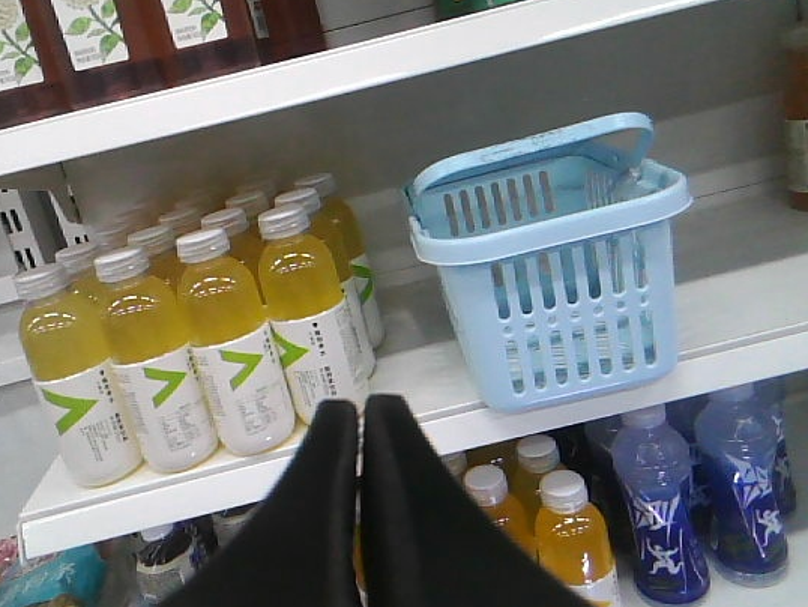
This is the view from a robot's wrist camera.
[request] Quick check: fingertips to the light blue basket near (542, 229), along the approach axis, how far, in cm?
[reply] 37.1 centimetres.
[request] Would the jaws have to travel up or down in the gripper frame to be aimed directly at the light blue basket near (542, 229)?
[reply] Down.
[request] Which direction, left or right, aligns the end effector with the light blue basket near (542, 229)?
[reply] Right.
